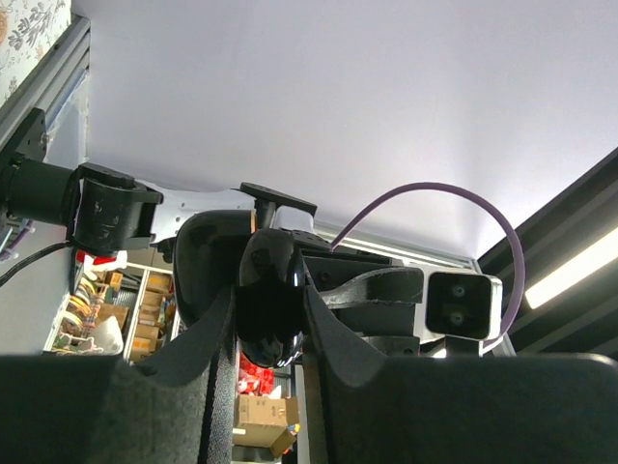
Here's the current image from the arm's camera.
Calculate the distance from the spot at (289, 321) to the spot at (611, 188). I need it in inches. A rough figure will do. Answer in JSON.
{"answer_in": 95}
Report the depth value at the spot at (163, 279). I need it in inches. A rough figure will do. Answer in JSON.
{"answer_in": 165}
Straight-line distance, the spot at (163, 279) to the spot at (588, 246), in inches? A rough figure will do. Answer in JSON.
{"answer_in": 140}
In this image, which is closer: the spot at (427, 296) or the spot at (550, 139)? Answer in JSON.
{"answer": "spot at (427, 296)"}
